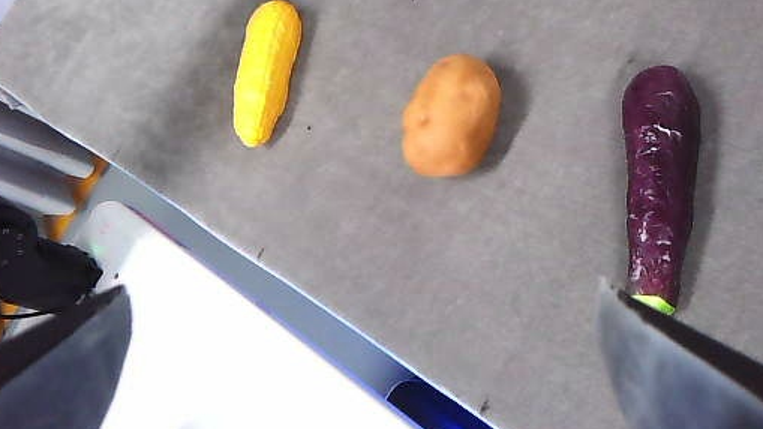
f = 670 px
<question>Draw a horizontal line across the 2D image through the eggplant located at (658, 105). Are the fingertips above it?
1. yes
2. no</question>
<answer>2</answer>
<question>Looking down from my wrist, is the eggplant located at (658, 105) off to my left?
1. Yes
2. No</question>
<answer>2</answer>
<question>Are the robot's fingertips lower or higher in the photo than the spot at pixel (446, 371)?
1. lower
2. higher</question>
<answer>2</answer>
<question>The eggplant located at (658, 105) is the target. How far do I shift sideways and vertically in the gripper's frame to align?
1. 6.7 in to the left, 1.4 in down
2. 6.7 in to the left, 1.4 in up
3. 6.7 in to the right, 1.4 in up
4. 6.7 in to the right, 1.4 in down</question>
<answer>4</answer>
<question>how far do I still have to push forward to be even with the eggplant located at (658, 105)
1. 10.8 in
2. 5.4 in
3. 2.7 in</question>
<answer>1</answer>
